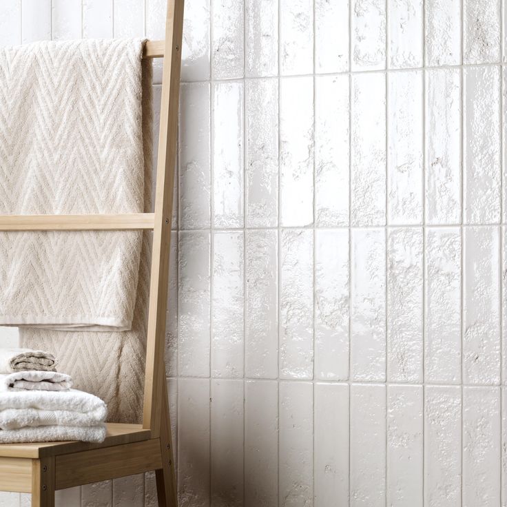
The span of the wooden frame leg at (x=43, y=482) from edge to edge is 0.03 m.
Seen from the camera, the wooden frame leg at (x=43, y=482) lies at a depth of 1.83 m.
